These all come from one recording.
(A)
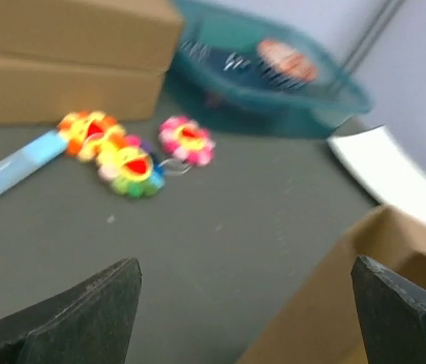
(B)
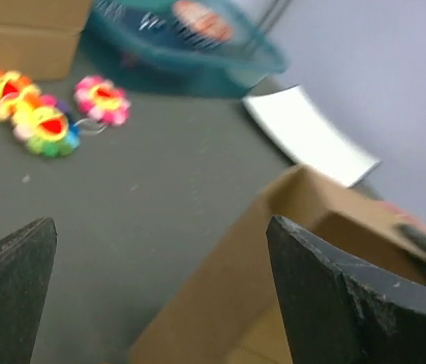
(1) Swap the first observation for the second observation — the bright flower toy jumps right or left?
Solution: left
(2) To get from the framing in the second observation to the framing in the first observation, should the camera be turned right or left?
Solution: left
